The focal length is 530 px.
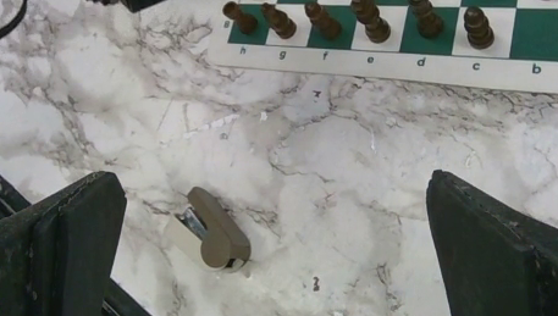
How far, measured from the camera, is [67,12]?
1.800ft

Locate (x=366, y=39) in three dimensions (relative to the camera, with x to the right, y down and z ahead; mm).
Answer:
(65, -88, 387)

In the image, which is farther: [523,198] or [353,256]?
[353,256]

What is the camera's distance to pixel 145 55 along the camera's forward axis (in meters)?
0.48

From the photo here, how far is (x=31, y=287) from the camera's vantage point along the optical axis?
0.10 meters

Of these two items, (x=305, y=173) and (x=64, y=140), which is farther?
(x=64, y=140)

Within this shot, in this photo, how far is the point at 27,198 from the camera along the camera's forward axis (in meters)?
0.51

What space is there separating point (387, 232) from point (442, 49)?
131 mm

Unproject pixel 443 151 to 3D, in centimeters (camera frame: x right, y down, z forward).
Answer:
(10.8, -0.4, 34.6)

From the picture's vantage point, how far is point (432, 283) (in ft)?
1.09

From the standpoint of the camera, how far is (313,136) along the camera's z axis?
1.284 ft

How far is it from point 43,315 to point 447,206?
9.2 centimetres

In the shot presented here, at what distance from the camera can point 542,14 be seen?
0.33 m

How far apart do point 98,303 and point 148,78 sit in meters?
0.36

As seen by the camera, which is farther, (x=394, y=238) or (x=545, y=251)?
(x=394, y=238)

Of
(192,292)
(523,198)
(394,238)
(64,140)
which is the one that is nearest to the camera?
(523,198)

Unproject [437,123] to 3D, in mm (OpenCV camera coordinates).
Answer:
(106, -23, 352)

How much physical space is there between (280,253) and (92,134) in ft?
0.73

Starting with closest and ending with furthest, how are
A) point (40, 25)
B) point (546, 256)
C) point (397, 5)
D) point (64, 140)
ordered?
1. point (546, 256)
2. point (397, 5)
3. point (64, 140)
4. point (40, 25)

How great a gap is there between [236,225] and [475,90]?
0.636 ft

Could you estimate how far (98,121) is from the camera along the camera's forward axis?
1.614ft

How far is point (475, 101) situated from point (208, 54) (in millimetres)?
224

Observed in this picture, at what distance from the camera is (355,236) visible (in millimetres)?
361
